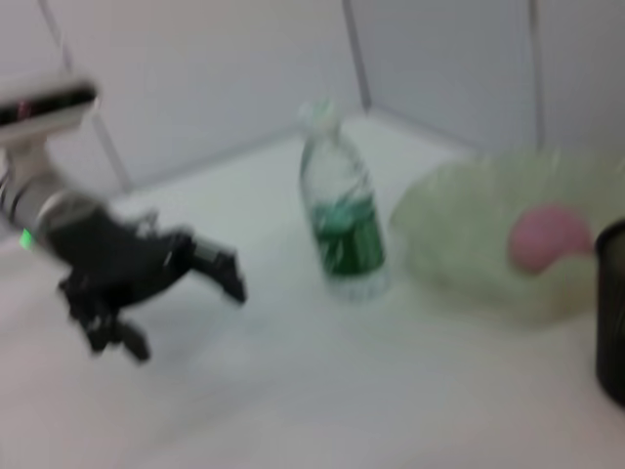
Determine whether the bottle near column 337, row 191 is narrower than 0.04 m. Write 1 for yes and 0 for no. 0
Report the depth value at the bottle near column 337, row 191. 18.2 in
